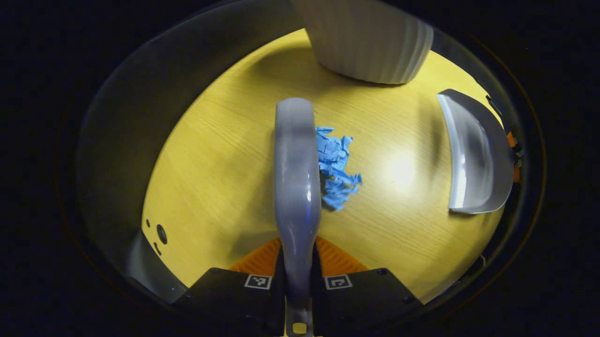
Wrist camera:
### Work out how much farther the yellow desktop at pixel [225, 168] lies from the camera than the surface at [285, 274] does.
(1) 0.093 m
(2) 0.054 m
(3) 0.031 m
(1)

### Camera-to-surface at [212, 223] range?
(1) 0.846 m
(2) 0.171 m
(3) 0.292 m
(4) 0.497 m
(2)

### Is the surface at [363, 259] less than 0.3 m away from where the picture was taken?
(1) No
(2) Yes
(2)

